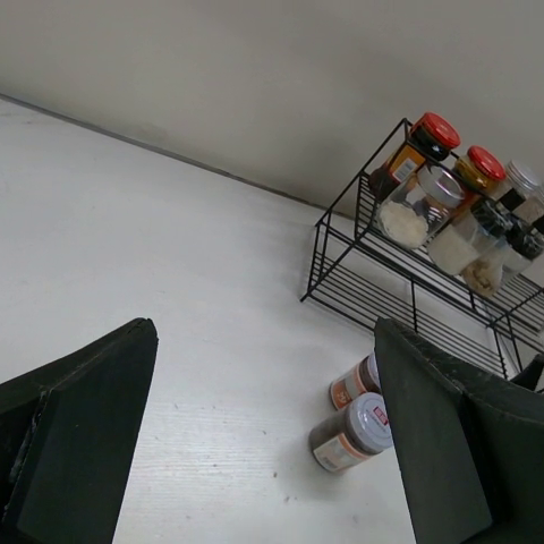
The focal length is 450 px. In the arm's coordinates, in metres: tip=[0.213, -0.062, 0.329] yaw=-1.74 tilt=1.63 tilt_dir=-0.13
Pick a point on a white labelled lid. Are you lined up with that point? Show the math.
White labelled lid: pixel (367, 413)
Spot straight below the gripper: (81, 537)
Error right in the image ≈ 0.243 m
Error up in the image ≈ 0.128 m
Image right, in the arm's axes = (cos(yaw), sin(yaw)) = (cos(-1.74), sin(-1.74)) = (-0.168, -0.986)
Image up, in the arm's axes = (-sin(yaw), cos(yaw)) = (0.986, -0.168)
Move = error right · image right + error up · image up = 0.243 · (-0.168, -0.986) + 0.128 · (0.986, -0.168) = (0.085, -0.261) m
New position = tip + move = (0.213, -0.062) + (0.085, -0.261) = (0.298, -0.323) m
Distance to move = √(0.085² + (-0.261)²) = 0.274 m
Lined up (within 0.02 m)? 0.274 ≥ 0.02, so no
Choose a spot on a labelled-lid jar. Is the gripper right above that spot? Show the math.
Labelled-lid jar: pixel (353, 435)
Spot straight below the gripper: (81, 537)
Error right in the image ≈ 0.234 m
Error up in the image ≈ 0.108 m
Image right, in the arm's axes = (cos(yaw), sin(yaw)) = (cos(-1.74), sin(-1.74)) = (-0.168, -0.986)
Image up, in the arm's axes = (-sin(yaw), cos(yaw)) = (0.986, -0.168)
Move = error right · image right + error up · image up = 0.234 · (-0.168, -0.986) + 0.108 · (0.986, -0.168) = (0.067, -0.249) m
New position = tip + move = (0.213, -0.062) + (0.067, -0.249) = (0.280, -0.311) m
Distance to move = √(0.067² + (-0.249)²) = 0.258 m
Lined up (within 0.02 m)? 0.258 ≥ 0.02, so no
